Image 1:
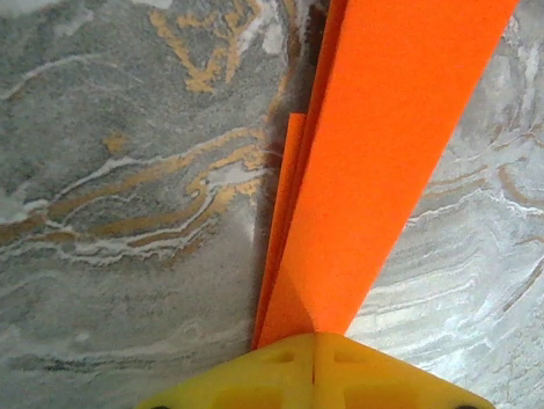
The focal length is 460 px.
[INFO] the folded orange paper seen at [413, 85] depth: 7.4 cm
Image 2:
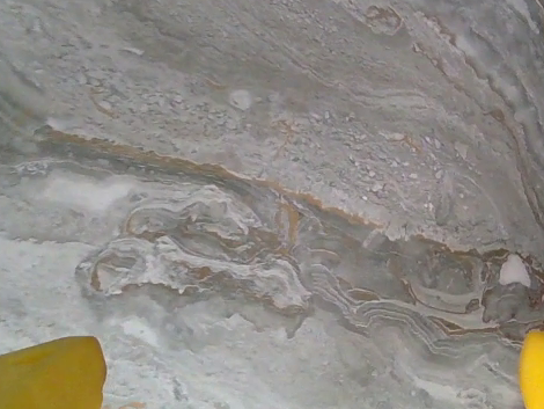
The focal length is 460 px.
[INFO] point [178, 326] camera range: 20.9 cm
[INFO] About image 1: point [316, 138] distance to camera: 7.3 cm
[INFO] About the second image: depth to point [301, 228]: 22.4 cm
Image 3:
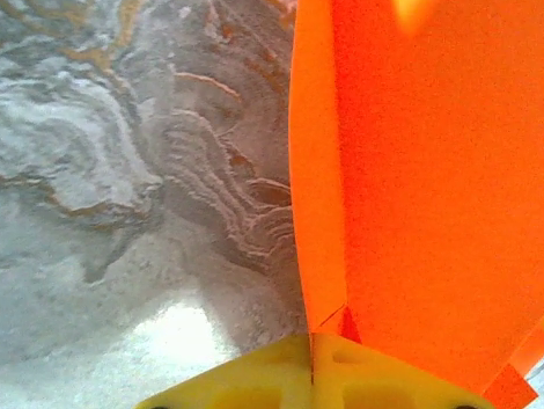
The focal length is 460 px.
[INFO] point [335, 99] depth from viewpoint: 10.3 cm
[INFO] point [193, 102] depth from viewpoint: 8.9 cm
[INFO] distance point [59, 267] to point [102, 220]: 1.1 cm
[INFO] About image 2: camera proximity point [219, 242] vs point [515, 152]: Point [219, 242]
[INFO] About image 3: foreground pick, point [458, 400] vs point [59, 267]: Point [458, 400]
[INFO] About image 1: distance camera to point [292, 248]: 7.9 cm
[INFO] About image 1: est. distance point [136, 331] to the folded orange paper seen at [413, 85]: 6.0 cm
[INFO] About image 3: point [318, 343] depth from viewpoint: 8.4 cm
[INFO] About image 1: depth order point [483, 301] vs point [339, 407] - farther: Point [483, 301]
